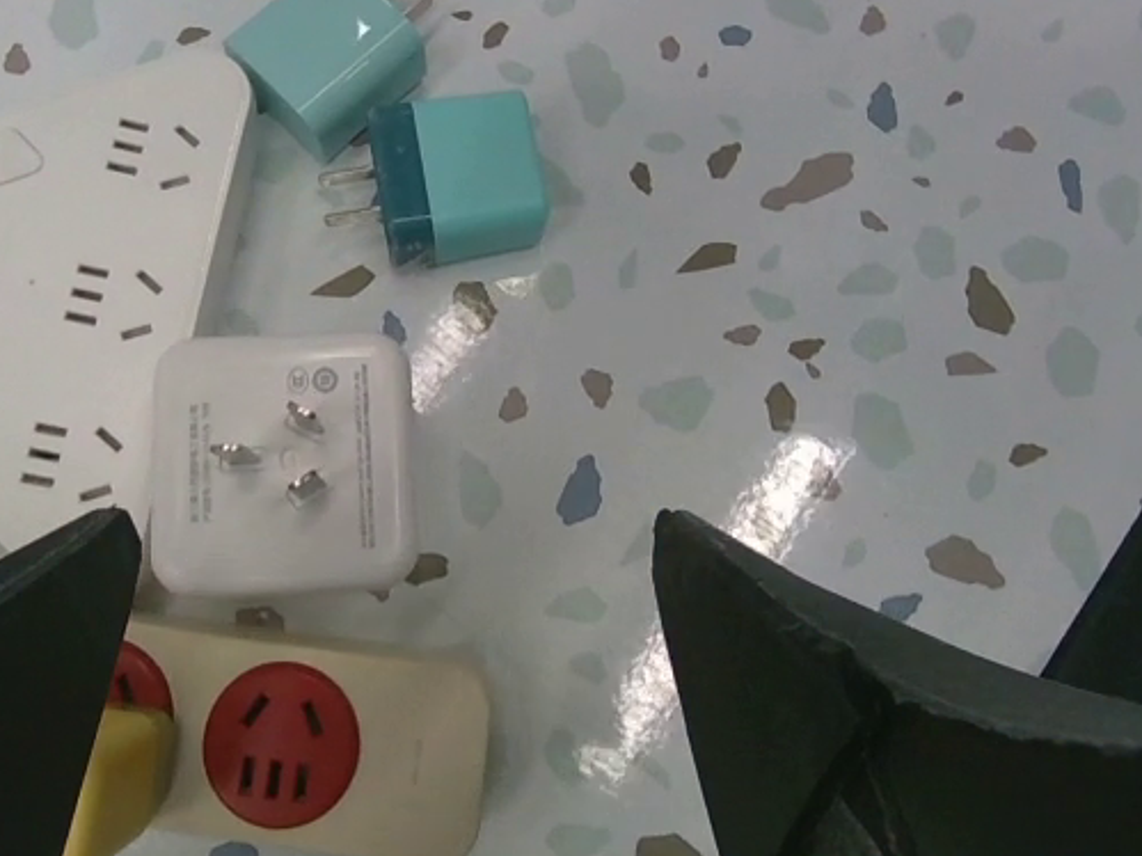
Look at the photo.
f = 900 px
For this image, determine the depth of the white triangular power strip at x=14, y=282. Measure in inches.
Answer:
8.8 inches.
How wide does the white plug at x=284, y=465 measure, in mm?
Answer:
55 millimeters.
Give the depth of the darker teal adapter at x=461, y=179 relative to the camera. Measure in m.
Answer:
0.239 meters.
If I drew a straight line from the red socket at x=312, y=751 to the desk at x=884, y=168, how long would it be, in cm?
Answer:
22.7 centimeters.
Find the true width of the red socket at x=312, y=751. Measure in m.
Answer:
0.036 meters.
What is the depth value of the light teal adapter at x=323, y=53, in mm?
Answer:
247 millimeters.
